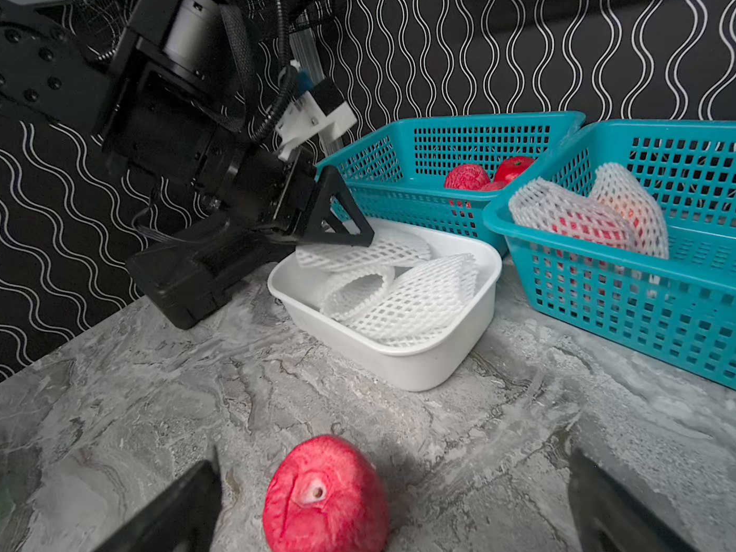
(1) Left of the end effector or right of it, where's the bare apple at pixel (324, 511)? Answer in JSON.
Solution: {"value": "left"}
(2) How much more must the gripper move forward for its fingers to be level with the bare apple at pixel (324, 511)? I need it in millimetres. Answer in JSON.
Solution: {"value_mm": 57}
(3) Along the hand's up/down axis, how far is the bare apple at pixel (324, 511) from the gripper's pointing line? I need it in millimetres. Answer in JSON. Use signs: + is down.
Solution: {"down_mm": 104}
